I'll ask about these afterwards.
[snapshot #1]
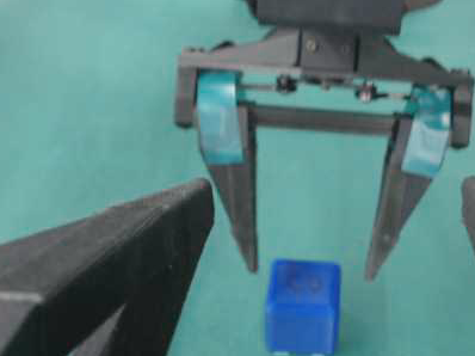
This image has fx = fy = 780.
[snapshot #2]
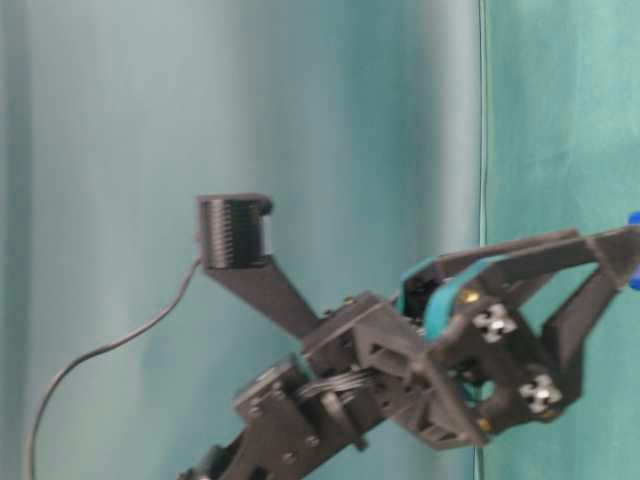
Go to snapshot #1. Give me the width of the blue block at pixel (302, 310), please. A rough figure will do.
around 39 mm
